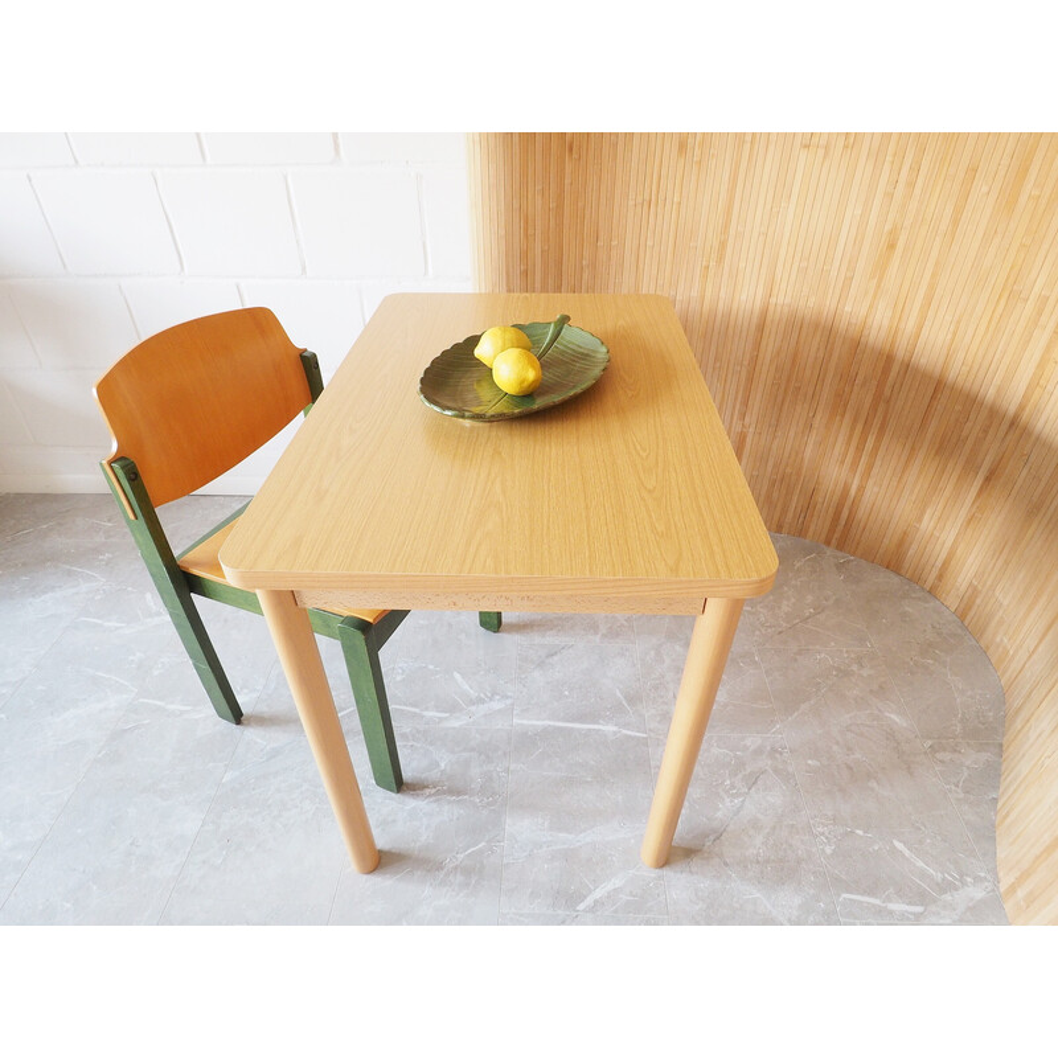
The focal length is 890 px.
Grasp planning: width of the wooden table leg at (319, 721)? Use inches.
roughly 1.9 inches
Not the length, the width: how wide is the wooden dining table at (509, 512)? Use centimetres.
roughly 73.1 centimetres
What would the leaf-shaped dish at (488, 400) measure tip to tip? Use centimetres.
roughly 31.2 centimetres
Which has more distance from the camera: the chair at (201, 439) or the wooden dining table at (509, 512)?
the chair
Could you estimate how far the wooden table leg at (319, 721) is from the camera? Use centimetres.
roughly 131.6 centimetres
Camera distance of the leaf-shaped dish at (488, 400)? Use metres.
roughly 1.382 metres
